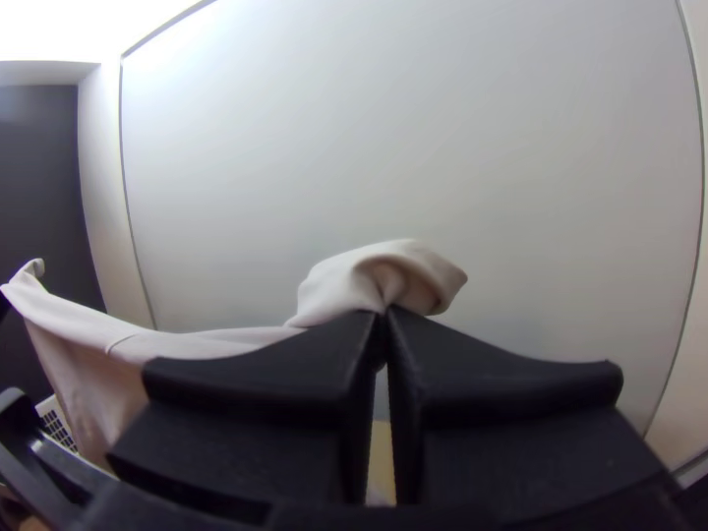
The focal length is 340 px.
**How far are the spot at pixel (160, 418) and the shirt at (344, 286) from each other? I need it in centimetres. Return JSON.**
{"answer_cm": 7.5}

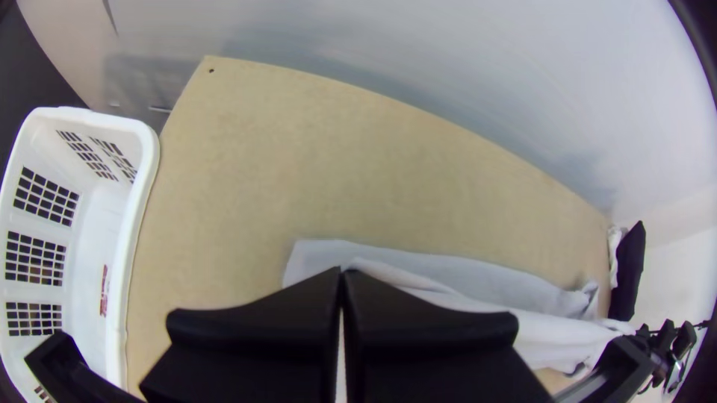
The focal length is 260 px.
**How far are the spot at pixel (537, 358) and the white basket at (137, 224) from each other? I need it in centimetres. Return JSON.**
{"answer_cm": 51.9}

